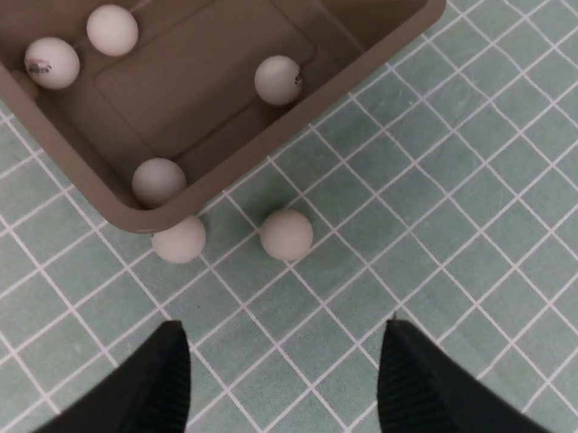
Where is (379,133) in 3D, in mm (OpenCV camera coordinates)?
(77, -71, 471)

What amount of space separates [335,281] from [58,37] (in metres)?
0.299

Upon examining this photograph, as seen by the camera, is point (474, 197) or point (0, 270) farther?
point (474, 197)

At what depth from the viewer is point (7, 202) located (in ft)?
1.346

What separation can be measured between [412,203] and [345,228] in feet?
0.202

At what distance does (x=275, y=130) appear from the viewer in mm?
358

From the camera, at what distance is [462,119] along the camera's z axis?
486 mm

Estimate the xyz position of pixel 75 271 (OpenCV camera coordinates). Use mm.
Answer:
(-159, 41, 401)

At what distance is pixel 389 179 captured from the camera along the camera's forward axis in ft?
1.506

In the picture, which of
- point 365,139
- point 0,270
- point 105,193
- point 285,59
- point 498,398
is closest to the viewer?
point 498,398

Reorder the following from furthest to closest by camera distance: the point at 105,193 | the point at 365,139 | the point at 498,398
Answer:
the point at 365,139, the point at 105,193, the point at 498,398

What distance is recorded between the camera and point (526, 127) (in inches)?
19.38

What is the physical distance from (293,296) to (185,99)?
0.614 ft

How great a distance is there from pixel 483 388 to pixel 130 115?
0.405 m

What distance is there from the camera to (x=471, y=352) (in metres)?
0.423

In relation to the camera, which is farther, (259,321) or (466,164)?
(466,164)

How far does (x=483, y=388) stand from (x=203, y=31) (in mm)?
447

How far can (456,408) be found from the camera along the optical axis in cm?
8.0

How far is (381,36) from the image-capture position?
47.1 centimetres

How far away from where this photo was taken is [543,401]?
420mm

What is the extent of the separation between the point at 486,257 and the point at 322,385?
17.1cm

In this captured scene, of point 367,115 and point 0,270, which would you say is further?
point 367,115

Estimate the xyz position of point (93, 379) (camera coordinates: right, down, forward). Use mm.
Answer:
(-138, 115, 379)
